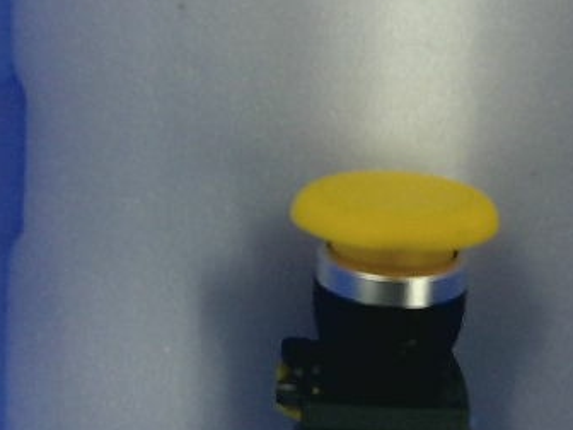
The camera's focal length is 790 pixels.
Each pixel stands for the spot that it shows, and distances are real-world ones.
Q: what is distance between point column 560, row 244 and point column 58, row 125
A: 111 mm
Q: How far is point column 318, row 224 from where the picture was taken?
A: 149 mm
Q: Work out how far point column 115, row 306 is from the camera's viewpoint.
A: 179 mm
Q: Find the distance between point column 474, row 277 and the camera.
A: 173 mm
